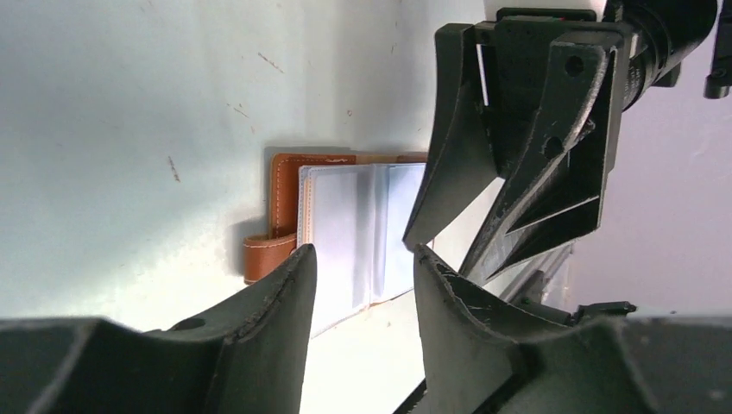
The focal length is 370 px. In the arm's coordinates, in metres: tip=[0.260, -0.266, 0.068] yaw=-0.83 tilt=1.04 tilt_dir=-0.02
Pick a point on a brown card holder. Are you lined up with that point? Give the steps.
Brown card holder: pixel (268, 247)
Spot straight below the gripper: (279, 229)
Gap right in the image ≈ -0.012 m
Gap up in the image ≈ -0.005 m
Image right, in the arm's axes = (cos(yaw), sin(yaw)) = (cos(-0.83), sin(-0.83)) = (0.675, -0.738)
Image up, in the arm's axes = (-sin(yaw), cos(yaw)) = (0.738, 0.675)
Move = gap right · image right + gap up · image up = -0.012 · (0.675, -0.738) + (-0.005) · (0.738, 0.675) = (-0.012, 0.005) m
Goal = tip + move = (0.260, -0.266) + (-0.012, 0.005) = (0.248, -0.261) m
Distance to move = √((-0.012)² + 0.005²) = 0.013 m
Lined up (within 0.02 m)? 0.013 < 0.02, so yes
